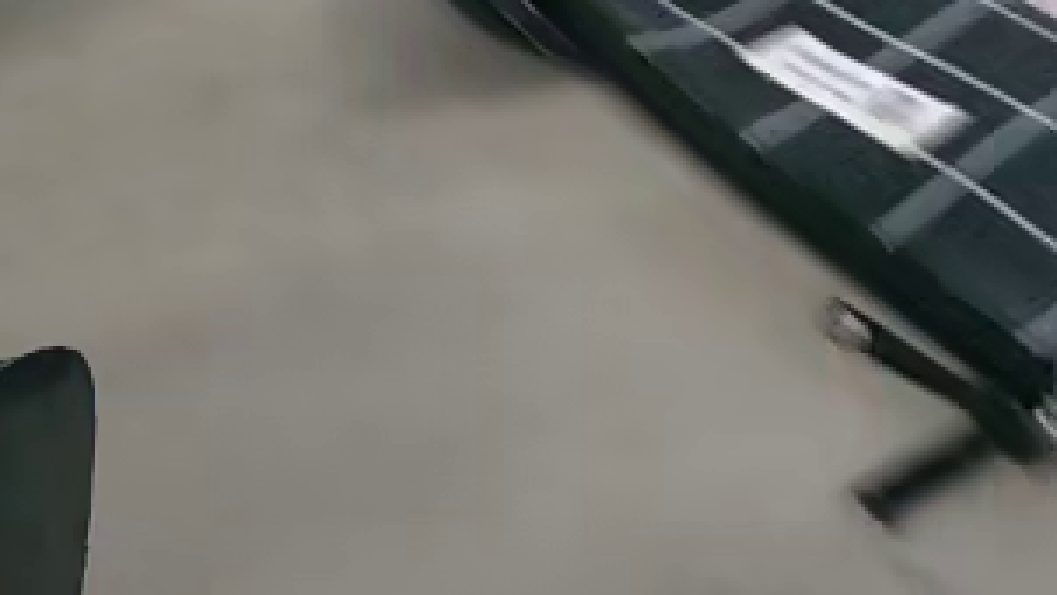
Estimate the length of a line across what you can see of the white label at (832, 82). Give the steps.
Physical span ≈ 5.2 cm
Endpoints: (754, 44), (945, 139)
Apparent span = sqrt((945 - 754)^2 + (139 - 44)^2) = 213 px
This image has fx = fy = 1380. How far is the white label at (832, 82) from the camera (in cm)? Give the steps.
Distance from the camera = focal length * physical span / apparent span = 1380 * 5.2 / 213 = 33.7 cm
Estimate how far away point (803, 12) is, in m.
0.35
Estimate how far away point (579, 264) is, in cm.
29.6
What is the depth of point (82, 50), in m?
0.35
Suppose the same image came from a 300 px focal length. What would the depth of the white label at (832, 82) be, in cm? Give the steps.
Distance from the camera = focal length * physical span / apparent span = 300 * 5.2 / 213 = 7.3 cm
